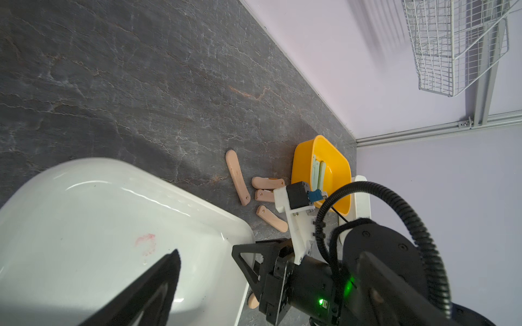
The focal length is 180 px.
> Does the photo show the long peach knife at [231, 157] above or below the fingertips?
In the photo, the long peach knife at [231, 157] is above the fingertips.
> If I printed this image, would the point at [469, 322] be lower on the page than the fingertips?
Yes.
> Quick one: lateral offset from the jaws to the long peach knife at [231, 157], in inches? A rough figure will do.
Lining my fingers up with the long peach knife at [231, 157] takes a sideways move of 2 in left.
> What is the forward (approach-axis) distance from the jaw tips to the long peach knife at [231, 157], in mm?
The long peach knife at [231, 157] lies ahead of the gripper tips, along the gripper axis, by 232 mm.
